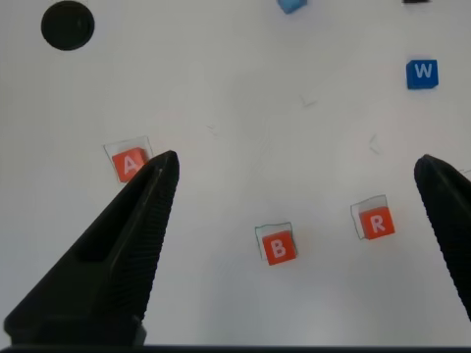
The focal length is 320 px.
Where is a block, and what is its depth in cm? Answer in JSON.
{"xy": [423, 76], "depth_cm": 35.2}
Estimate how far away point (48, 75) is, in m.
0.35
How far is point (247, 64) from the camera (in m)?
0.36
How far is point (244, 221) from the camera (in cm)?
34.7
